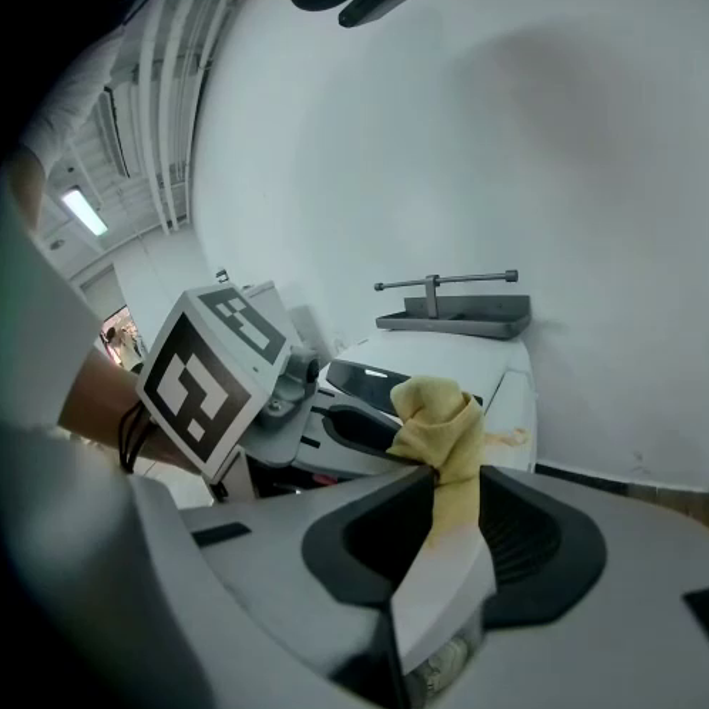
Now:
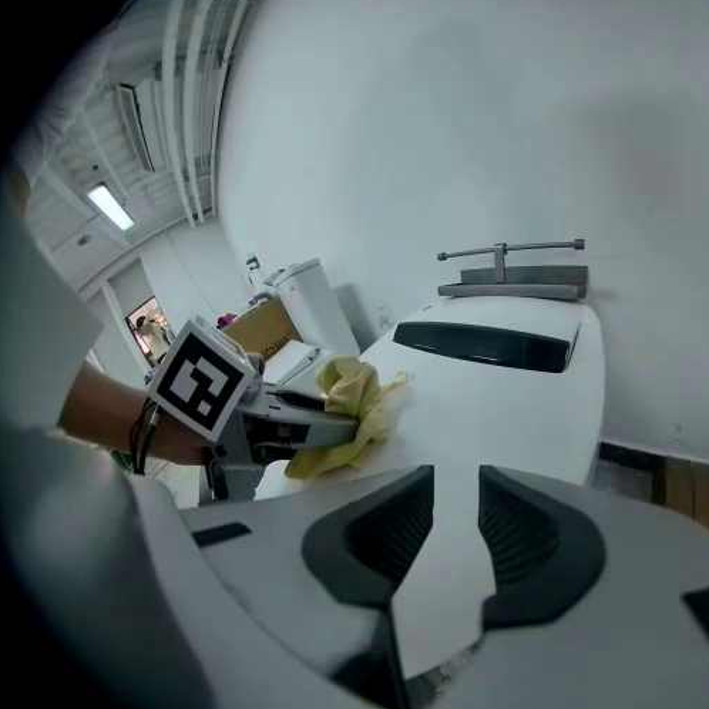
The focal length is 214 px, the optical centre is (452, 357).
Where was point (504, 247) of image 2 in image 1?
[436, 279]
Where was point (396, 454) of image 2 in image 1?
hidden
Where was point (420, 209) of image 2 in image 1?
[363, 234]
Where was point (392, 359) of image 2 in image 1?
hidden
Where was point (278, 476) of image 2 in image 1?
hidden
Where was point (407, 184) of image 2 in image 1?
[351, 207]
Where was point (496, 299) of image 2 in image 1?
[426, 335]
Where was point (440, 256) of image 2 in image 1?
[377, 287]
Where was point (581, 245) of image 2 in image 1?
[514, 277]
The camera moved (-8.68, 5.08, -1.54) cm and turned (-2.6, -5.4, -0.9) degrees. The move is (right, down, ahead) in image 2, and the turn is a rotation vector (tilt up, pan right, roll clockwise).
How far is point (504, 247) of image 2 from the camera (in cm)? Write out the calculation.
Match in image 1: (436, 279)
Lens distortion: too large to triangulate
Depth ≈ 35.5 cm
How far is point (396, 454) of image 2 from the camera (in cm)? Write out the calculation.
Match in image 1: hidden, so can't triangulate
Depth ≈ 21.5 cm
